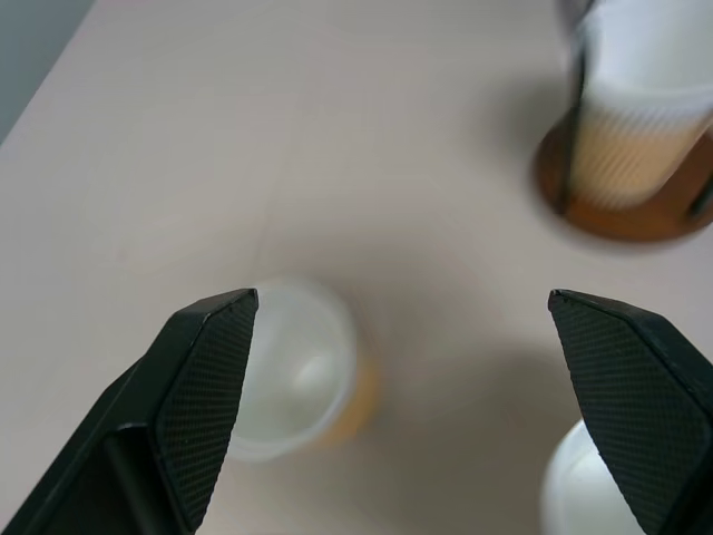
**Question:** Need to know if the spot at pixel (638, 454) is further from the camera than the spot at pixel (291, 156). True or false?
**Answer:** False

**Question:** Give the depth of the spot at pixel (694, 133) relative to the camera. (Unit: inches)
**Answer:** 8.0 inches

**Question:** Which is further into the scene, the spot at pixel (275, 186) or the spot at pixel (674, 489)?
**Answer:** The spot at pixel (275, 186)

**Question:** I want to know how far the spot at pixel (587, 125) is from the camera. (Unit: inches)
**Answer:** 8.6 inches

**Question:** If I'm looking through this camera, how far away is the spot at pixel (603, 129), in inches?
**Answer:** 8.4 inches

